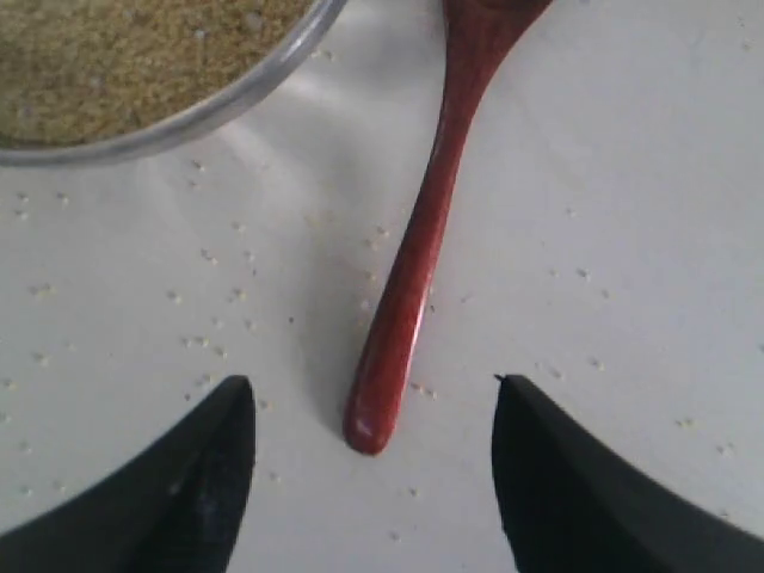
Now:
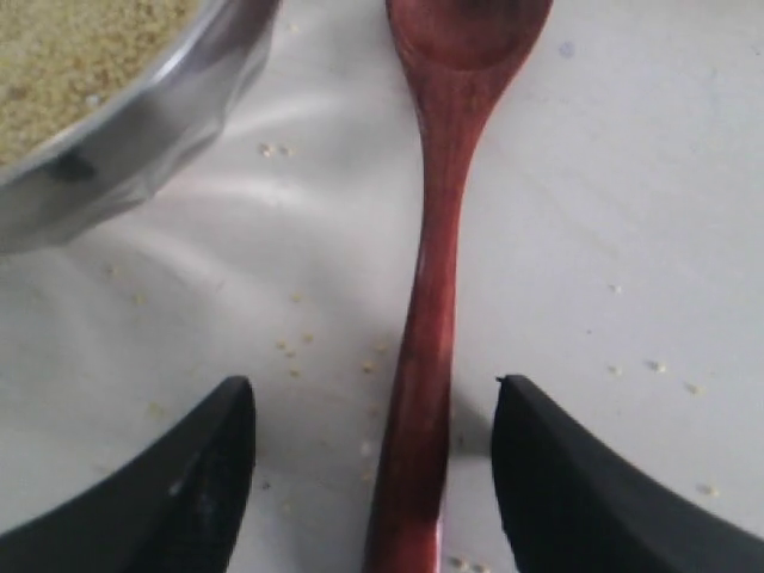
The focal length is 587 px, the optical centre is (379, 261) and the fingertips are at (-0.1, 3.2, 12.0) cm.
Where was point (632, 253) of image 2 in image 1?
[590, 186]
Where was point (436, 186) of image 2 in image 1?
[451, 113]
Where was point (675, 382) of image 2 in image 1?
[595, 288]
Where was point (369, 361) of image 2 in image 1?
[376, 240]
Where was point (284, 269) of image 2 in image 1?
[318, 158]
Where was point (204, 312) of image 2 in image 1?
[252, 185]
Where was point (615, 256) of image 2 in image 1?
[577, 186]
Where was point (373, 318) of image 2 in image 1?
[383, 208]
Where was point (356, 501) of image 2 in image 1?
[352, 338]
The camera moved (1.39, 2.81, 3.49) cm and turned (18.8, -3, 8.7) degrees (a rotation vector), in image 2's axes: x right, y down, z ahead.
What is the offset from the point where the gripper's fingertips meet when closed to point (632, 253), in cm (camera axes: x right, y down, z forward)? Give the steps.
Same point in image 1: (590, 186)
Lens distortion: small
With the camera's turn undone = (590, 186) rotated by (-18.8, 3, -8.7) degrees = (627, 346)
Disparity in y = 346 - 253 = 93 px
Pixels from centre = 346 - 261 = 85 px
Depth = (focal length * move down - pixels from centre * move ahead) / disparity = (587 * 2.81 - 85 * 3.49) / 93 = (1649.47 - 296.65) / 93 = 1352.82 / 93 = 14.5 cm
Right of the camera = (x - centre x) * depth / focal length = (632 - 379) * 14.5 / 587 = 6.2 cm
Down from the camera = (y - centre y) * depth / focal length = (253 - 261) * 14.5 / 587 = -0.2 cm
Offset = (right, down, depth) - fingertips = (6.2, -0.2, 14.5) - (-0.1, 3.2, 12.0) = (6.3, -3.4, 2.5) cm
Would the fingertips close on that exact spot? no
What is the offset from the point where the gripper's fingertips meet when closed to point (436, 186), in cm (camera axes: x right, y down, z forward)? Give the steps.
Same point in image 1: (451, 113)
Lens distortion: small
With the camera's turn undone = (451, 113) rotated by (-18.8, 3, -8.7) degrees = (472, 296)
Disparity in y = 296 - 186 = 110 px
Pixels from centre = 296 - 261 = 35 px
Depth = (focal length * move down - pixels from centre * move ahead) / disparity = (587 * 2.81 - 35 * 3.49) / 110 = (1649.47 - 122.15) / 110 = 1527.32 / 110 = 13.9 cm
Right of the camera = (x - centre x) * depth / focal length = (436 - 379) * 13.9 / 587 = 1.3 cm
Down from the camera = (y - centre y) * depth / focal length = (186 - 261) * 13.9 / 587 = -1.8 cm
Offset = (right, down, depth) - fingertips = (1.3, -1.8, 13.9) - (-0.1, 3.2, 12.0) = (1.4, -5.0, 1.9) cm
Would the fingertips close on that exact spot? no
